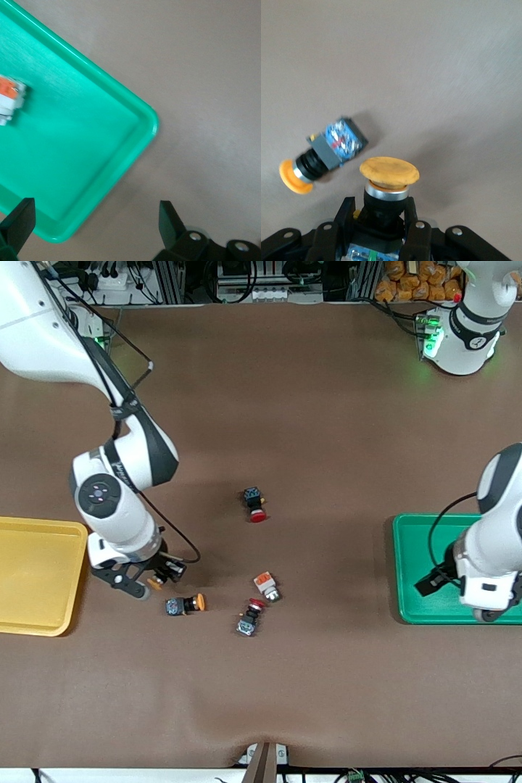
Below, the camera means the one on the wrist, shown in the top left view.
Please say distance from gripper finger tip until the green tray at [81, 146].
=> 15 cm
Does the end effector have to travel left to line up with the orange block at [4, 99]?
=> yes
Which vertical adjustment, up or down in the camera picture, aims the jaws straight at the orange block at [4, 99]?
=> up
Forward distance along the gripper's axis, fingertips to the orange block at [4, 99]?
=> 11 cm
